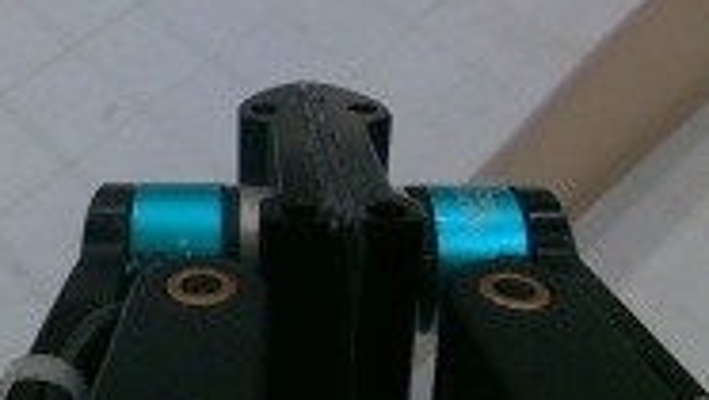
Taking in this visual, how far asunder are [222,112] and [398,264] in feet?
0.324

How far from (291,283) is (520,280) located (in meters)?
0.020

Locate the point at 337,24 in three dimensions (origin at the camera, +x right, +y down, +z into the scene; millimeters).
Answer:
(-4, -39, 184)

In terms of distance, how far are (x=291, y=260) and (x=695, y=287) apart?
4.34 inches

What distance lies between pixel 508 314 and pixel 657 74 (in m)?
0.120

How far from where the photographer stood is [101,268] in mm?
75

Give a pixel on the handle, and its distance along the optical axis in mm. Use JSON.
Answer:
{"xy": [653, 62], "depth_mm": 177}

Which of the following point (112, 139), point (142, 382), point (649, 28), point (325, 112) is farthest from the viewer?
point (649, 28)

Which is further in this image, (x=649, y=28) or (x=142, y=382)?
(x=649, y=28)

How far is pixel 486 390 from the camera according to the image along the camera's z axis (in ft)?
0.217

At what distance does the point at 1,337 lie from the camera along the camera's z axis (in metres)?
0.136

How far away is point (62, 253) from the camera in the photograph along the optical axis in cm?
14.5

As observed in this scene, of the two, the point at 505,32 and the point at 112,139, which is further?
the point at 505,32

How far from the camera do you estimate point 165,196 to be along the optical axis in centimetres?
8.0

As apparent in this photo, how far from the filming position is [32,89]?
163 mm

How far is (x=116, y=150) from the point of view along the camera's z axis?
0.158 m

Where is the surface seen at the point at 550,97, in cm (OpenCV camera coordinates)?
(4.0, -2.2, 17.8)

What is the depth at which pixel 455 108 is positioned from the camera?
0.176m
